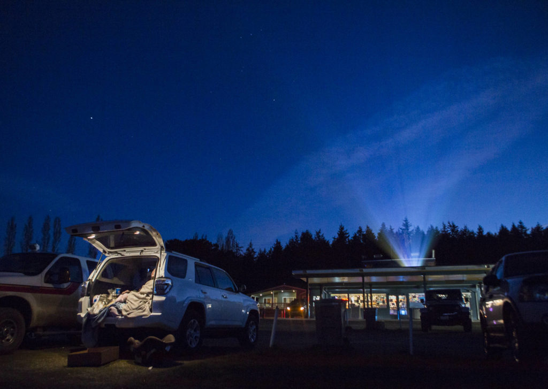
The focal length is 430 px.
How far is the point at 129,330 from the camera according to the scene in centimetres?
723

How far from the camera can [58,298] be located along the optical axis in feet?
29.8

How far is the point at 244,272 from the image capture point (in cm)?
7994

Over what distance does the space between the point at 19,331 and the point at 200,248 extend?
5854 cm

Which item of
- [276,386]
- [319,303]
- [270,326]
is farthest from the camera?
[270,326]

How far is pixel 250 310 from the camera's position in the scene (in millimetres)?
10891

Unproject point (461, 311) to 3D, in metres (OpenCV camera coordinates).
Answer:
(7.96, 4.95, 18.22)

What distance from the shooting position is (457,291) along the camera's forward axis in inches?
751

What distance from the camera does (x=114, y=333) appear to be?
7410 mm

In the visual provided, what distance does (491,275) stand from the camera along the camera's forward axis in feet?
24.8

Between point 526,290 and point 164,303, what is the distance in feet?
18.0

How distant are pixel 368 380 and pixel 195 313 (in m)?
3.65

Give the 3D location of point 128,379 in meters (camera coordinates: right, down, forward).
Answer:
(-1.97, 2.50, 5.82)

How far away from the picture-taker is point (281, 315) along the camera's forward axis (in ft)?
122

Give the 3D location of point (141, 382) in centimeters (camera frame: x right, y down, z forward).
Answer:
(-171, 243, 555)

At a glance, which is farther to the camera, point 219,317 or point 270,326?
point 270,326

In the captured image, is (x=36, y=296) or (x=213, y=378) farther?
(x=36, y=296)

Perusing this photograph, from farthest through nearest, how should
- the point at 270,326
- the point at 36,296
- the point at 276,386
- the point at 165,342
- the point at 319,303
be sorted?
the point at 270,326 → the point at 319,303 → the point at 36,296 → the point at 165,342 → the point at 276,386

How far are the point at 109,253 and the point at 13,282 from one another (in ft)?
6.00

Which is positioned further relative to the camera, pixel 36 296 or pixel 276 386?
pixel 36 296

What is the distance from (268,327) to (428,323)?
23.4 ft

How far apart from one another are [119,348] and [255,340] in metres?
3.83

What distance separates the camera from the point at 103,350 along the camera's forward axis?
22.6 feet
